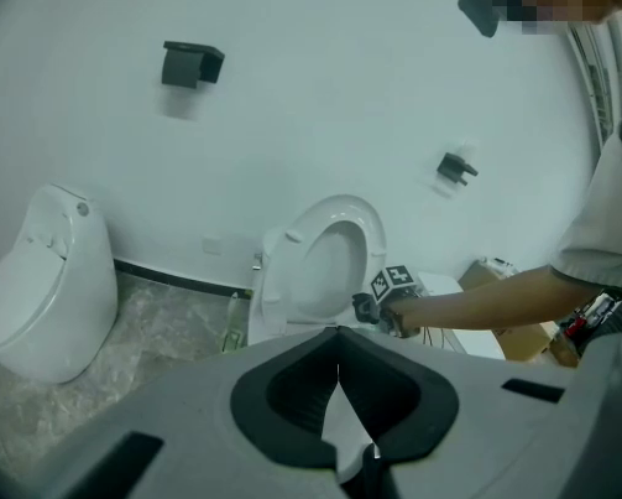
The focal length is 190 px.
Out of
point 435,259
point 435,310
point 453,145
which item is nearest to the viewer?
point 435,310

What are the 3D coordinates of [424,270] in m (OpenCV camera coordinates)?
(0.762, 0.153, 1.129)

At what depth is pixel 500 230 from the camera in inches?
39.21

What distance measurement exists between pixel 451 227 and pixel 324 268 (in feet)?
2.92

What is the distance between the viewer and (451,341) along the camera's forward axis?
0.67 meters

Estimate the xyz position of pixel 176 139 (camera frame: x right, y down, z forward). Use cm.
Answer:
(-50.7, -39.2, 55.3)

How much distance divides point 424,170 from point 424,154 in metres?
0.08

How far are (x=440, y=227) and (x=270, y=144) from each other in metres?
0.98

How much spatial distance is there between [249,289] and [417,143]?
43.43 inches

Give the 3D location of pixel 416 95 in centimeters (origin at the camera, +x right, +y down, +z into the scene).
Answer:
(39.2, -58.9, 51.6)

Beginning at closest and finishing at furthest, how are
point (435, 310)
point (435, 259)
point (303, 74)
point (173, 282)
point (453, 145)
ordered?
point (435, 310) < point (303, 74) < point (453, 145) < point (173, 282) < point (435, 259)

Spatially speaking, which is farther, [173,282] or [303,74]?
[173,282]

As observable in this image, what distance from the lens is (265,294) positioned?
1.799ft

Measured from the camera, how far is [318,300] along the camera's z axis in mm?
611

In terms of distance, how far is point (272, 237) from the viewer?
581mm

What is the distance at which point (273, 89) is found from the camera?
19.61 inches

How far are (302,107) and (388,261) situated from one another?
35.16 inches

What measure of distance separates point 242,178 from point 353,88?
523mm

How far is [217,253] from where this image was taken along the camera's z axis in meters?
0.87

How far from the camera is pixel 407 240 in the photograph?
951mm

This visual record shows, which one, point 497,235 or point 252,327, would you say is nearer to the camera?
point 252,327

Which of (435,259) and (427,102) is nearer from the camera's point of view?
(427,102)

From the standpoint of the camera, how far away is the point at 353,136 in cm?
61.5
